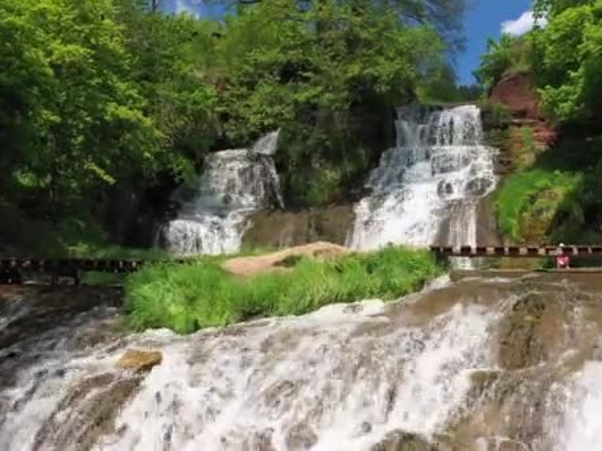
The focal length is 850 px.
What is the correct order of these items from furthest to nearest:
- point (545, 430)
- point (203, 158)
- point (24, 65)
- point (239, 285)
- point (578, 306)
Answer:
point (203, 158), point (24, 65), point (239, 285), point (578, 306), point (545, 430)

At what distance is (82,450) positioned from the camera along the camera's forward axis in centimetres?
1012

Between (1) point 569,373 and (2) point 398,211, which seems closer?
(1) point 569,373

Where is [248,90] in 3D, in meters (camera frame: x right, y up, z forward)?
(-2.03, 5.27, 33.03)

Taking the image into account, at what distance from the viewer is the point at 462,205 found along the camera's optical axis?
25144 millimetres

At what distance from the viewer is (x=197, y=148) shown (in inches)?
1206

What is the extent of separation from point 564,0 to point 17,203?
1653 cm

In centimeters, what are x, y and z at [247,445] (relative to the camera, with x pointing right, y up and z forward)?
(-61, -252, 970)

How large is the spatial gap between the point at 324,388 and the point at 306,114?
21.5 m

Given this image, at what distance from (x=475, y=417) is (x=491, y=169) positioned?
1921cm

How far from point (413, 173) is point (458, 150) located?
1.72 metres

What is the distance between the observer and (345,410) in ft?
33.0

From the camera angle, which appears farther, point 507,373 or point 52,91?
point 52,91

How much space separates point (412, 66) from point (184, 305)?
19.3 metres

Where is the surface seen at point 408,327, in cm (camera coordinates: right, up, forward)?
(152, -145, 1194)

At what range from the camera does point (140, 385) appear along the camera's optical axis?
36.3 feet

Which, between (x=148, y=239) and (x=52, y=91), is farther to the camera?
(x=148, y=239)

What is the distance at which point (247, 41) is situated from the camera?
1331 inches

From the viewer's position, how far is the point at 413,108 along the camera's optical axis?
32439 mm

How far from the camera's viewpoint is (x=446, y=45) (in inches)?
1410

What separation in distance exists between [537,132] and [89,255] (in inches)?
670

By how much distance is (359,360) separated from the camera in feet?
35.7

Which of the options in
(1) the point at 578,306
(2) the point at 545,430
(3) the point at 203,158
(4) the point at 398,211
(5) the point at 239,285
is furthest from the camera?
(3) the point at 203,158
